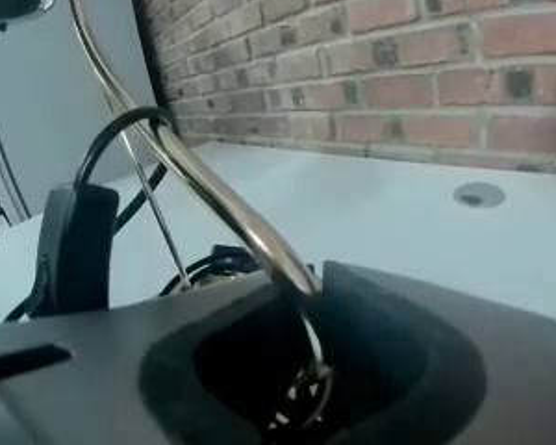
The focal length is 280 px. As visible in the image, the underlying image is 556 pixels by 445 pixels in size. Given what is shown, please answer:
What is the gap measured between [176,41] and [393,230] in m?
0.796

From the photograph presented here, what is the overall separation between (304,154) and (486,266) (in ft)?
1.273

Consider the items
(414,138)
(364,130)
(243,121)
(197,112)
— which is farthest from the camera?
(197,112)

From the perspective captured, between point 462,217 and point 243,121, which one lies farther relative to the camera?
point 243,121

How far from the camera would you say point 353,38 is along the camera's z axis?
0.334 metres

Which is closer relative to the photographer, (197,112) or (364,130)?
(364,130)

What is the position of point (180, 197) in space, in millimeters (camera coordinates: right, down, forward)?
(-174, -39, 502)

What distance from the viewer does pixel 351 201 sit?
0.345 meters

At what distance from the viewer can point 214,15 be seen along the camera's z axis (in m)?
0.522

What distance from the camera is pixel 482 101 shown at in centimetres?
25.9

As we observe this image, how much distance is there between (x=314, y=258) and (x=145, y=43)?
105.4cm

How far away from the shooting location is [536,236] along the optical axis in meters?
0.195

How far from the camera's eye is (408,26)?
10.54 inches

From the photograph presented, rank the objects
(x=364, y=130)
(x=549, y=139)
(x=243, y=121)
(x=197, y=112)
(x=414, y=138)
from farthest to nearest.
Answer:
(x=197, y=112), (x=243, y=121), (x=364, y=130), (x=414, y=138), (x=549, y=139)

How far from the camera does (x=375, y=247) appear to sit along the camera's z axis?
0.265m

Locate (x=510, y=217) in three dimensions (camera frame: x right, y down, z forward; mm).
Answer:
(223, 11, 224)

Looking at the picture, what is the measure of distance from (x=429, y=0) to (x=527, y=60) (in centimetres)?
13.9

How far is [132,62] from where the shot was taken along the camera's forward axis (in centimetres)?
73.8

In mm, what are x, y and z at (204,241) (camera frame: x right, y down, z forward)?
(-91, 26, 361)

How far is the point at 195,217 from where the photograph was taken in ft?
1.377

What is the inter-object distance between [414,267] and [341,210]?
127 millimetres

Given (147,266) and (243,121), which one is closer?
(147,266)

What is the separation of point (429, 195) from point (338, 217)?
111 mm
